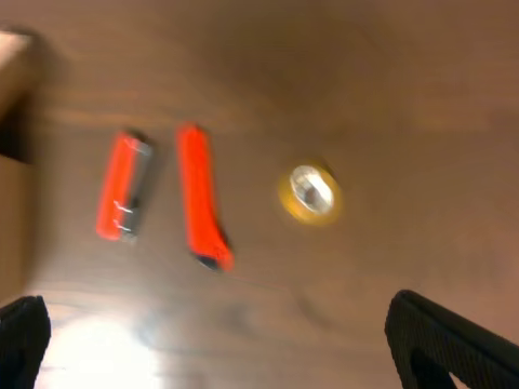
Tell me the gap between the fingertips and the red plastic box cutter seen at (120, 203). 28.1 centimeters
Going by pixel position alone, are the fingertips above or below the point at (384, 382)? above
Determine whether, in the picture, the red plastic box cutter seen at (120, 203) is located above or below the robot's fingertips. above
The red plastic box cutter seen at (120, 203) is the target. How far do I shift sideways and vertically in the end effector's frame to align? 9.7 centimeters to the left, 8.7 centimeters down
